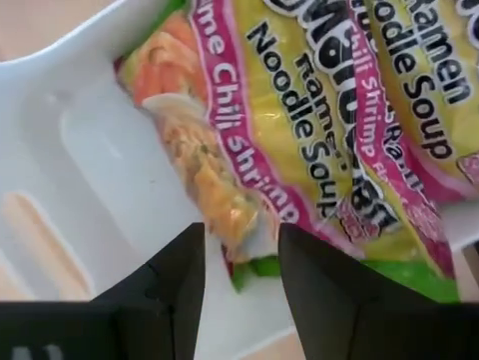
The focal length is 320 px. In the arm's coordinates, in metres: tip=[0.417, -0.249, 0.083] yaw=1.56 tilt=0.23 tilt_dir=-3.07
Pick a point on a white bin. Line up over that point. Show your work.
White bin: at (34, 130)
Going straight down, the gripper lands at: (238, 219)
Error right in the image: about -0.117 m
Error up in the image: about 0.038 m
Image right, in the arm's axes = (cos(yaw), sin(yaw)) = (cos(1.56), sin(1.56)) = (0.011, 1.000)
Image up, in the arm's axes = (-sin(yaw), cos(yaw)) = (-1.000, 0.011)
Move = error right * image right + error up * image up = -0.117 * (0.011, 1.000) + 0.038 * (-1.000, 0.011) = (-0.039, -0.117) m
Target = tip + move = (0.417, -0.249) + (-0.039, -0.117) = (0.378, -0.366) m
Length of the move = sqrt((-0.039)^2 + (-0.117)^2) = 0.123 m
Lined up before moving (within 0.02 m)? 0.123 >= 0.02, so no
